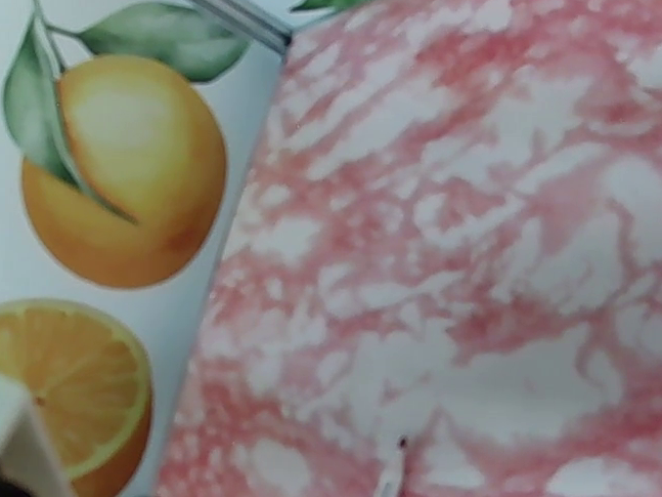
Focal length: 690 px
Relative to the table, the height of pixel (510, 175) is 0.0 centimetres.
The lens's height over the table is 34.5 centimetres.
